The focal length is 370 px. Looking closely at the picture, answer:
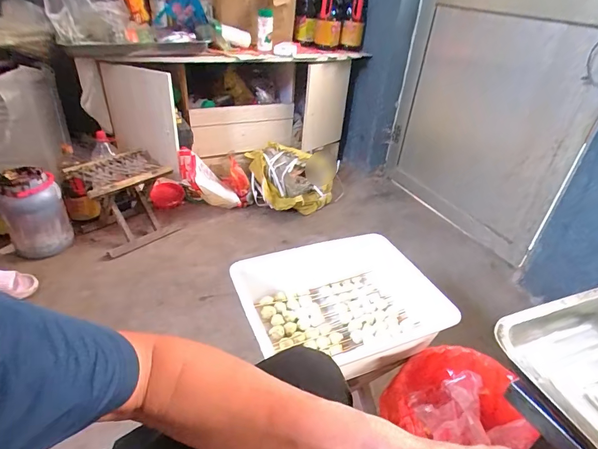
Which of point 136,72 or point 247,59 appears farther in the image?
point 247,59

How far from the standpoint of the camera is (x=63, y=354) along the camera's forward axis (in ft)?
0.766

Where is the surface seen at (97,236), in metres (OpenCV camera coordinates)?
(-0.708, 0.043, 1.300)

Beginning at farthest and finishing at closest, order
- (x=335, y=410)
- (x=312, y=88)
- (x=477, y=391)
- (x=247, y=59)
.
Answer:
(x=312, y=88), (x=247, y=59), (x=477, y=391), (x=335, y=410)

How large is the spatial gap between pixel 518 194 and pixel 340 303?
0.879 meters

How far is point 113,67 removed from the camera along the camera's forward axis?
1134 mm

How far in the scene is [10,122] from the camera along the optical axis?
47.25 inches

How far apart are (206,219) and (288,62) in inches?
27.61

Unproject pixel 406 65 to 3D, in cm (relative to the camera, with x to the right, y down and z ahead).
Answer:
(46.9, -69.1, 160.9)

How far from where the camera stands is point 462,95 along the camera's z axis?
153.1 cm

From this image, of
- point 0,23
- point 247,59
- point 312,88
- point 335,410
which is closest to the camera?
point 335,410

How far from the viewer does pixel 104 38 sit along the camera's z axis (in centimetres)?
119.9

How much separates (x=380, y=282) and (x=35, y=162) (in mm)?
1196

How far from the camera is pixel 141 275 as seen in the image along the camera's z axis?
114.9cm

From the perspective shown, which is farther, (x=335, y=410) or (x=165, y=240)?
(x=165, y=240)

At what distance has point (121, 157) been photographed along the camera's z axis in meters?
1.207

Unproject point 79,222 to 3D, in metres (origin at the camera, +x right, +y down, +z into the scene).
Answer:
(-0.766, -0.008, 1.294)

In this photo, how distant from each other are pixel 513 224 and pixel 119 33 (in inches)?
55.88

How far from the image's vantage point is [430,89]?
160.4 cm

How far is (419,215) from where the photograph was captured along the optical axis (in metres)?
1.537

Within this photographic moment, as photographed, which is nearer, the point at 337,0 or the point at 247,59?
the point at 247,59

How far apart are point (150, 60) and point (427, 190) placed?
1.171 meters

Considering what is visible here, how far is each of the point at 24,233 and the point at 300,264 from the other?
0.923 m
